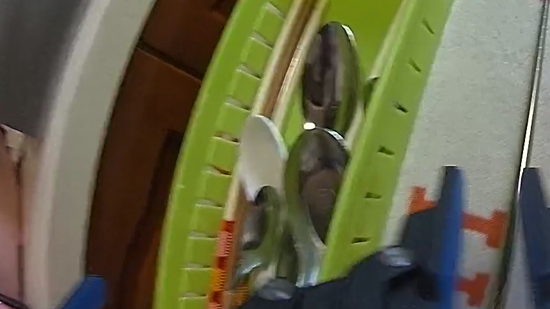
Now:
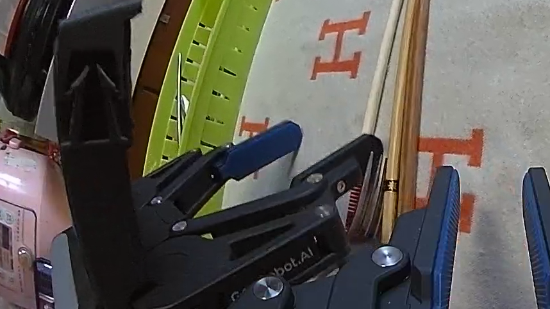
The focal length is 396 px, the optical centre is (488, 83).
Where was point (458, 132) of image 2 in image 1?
out of view
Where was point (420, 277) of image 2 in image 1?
on the gripper
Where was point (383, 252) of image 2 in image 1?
on the gripper
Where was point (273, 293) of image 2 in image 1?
on the gripper
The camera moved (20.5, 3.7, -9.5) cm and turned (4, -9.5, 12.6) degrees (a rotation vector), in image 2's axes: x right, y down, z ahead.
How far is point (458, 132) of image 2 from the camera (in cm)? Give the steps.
In image 1: out of view, so can't triangulate
Depth by eye ≈ 17.7 cm
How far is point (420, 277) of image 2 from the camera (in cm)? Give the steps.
In image 1: it moves with the camera, so can't triangulate
Depth by eye ≈ 7.4 cm
